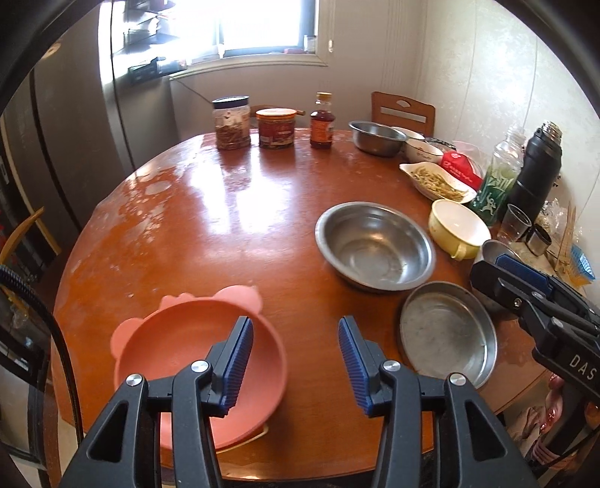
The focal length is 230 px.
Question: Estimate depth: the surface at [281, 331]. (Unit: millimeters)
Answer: about 223 mm

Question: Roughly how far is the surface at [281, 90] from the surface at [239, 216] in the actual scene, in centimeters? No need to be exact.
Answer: about 120 cm

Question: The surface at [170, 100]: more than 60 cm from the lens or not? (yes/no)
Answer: yes

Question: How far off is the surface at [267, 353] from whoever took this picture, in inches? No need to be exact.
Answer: about 7 in

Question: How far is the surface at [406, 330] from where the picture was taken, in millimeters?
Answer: about 219 mm

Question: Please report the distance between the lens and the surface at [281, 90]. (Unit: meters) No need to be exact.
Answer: about 1.09 m

